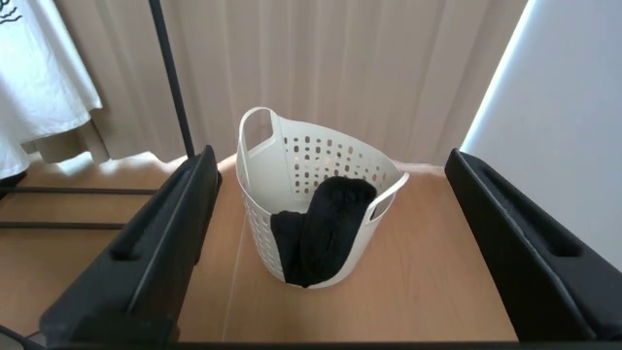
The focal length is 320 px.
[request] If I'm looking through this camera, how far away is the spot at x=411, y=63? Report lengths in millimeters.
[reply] approximately 1044 millimeters
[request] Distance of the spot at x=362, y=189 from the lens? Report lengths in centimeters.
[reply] approximately 68.1 centimeters
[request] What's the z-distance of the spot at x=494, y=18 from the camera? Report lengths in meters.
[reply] approximately 0.950 meters
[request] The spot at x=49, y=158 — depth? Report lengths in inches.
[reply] approximately 45.5 inches
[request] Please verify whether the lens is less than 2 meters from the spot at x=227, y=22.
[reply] yes
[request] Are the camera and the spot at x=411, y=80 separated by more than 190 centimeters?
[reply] no
